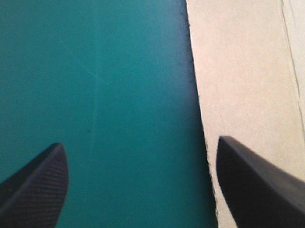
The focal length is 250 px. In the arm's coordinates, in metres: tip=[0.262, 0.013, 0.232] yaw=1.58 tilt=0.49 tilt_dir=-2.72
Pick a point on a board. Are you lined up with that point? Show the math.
Board: pixel (243, 83)
Going straight down, the gripper lands at: (171, 131)
Offset right in the picture ≈ 0.076 m
Offset up in the picture ≈ 0.048 m
Picture right, in the arm's axes = (cos(yaw), sin(yaw)) = (cos(1.58), sin(1.58)) = (-0.009, 1.000)
Picture up, in the arm's axes = (-sin(yaw), cos(yaw)) = (-1.000, -0.009)
Move = offset right × picture right + offset up × picture up = 0.076 × (-0.009, 1.000) + 0.048 × (-1.000, -0.009) = (-0.049, 0.076) m
Goal = tip + move = (0.262, 0.013) + (-0.049, 0.076) = (0.213, 0.089) m
Length of the move = √((-0.049)² + 0.076²) = 0.090 m
Lined up (within 0.02 m)? 0.090 ≥ 0.02, so no
